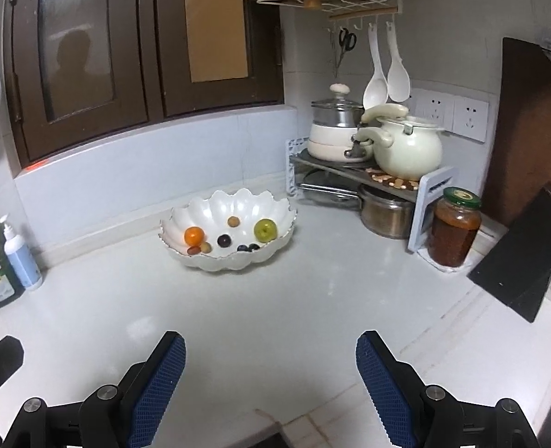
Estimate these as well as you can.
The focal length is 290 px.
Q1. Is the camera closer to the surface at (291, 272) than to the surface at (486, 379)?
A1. No.

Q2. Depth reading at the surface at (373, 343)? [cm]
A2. 9.6

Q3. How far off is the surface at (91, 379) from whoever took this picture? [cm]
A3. 30.2

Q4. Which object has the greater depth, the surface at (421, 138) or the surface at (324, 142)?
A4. surface at (324, 142)

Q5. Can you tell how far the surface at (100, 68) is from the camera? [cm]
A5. 53.4

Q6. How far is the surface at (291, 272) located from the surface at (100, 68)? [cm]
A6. 66.6

